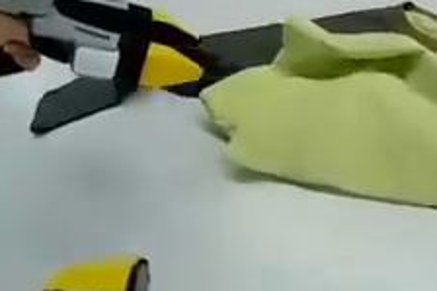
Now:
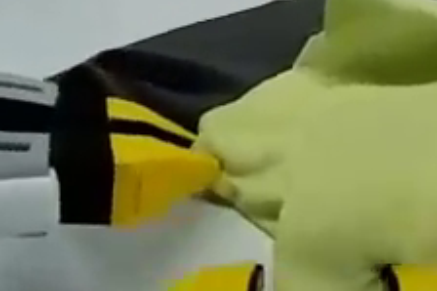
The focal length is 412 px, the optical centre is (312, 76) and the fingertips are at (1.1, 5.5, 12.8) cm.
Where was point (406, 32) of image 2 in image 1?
[317, 51]
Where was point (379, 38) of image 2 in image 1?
[304, 53]
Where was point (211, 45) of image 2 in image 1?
[233, 46]
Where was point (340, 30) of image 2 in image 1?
[289, 47]
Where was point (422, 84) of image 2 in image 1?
[321, 80]
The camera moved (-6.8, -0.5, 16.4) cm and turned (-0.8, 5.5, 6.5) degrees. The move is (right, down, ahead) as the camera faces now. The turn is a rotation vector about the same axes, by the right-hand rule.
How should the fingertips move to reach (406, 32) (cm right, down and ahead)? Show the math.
Same point in image 1: (317, 51)
Lens distortion: small
With the camera's turn undone = (317, 51) rotated by (0.8, -5.5, -6.5) degrees = (274, 47)
Disparity in x = 274 - 406 = -132 px
Pixels from centre = 274 - 312 = -38 px
Depth = (focal length * move right - pixels from centre * move ahead) / disparity = (412 * (-6.8) - (-38) * 16.4) / (-132) = (-2801.6 - (-623.2)) / (-132) = -2178.4 / (-132) = 16.5 cm
Right of the camera = (x - centre x) * depth / focal length = (406 - 312) * 16.5 / 412 = 3.8 cm
Down from the camera = (y - centre y) * depth / focal length = (32 - 76) * 16.5 / 412 = -1.8 cm
From the fingertips = (right, down, depth) - fingertips = (3.8, -1.8, 16.5) - (1.1, 5.5, 12.8) = (2.7, -7.3, 3.7) cm
Is that point where the fingertips would close? no
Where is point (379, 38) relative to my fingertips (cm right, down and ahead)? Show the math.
Same point in image 1: (304, 53)
Lens distortion: small
With the camera's turn undone = (304, 53) rotated by (0.8, -5.5, -6.5) degrees = (261, 50)
Disparity in x = 261 - 379 = -118 px
Pixels from centre = 261 - 312 = -51 px
Depth = (focal length * move right - pixels from centre * move ahead) / disparity = (412 * (-6.8) - (-51) * 16.4) / (-118) = (-2801.6 - (-836.4)) / (-118) = -1965.2 / (-118) = 16.7 cm
Right of the camera = (x - centre x) * depth / focal length = (379 - 312) * 16.7 / 412 = 2.7 cm
Down from the camera = (y - centre y) * depth / focal length = (38 - 76) * 16.7 / 412 = -1.5 cm
From the fingertips = (right, down, depth) - fingertips = (2.7, -1.5, 16.7) - (1.1, 5.5, 12.8) = (1.6, -7.0, 3.9) cm
Is that point where the fingertips would close? no
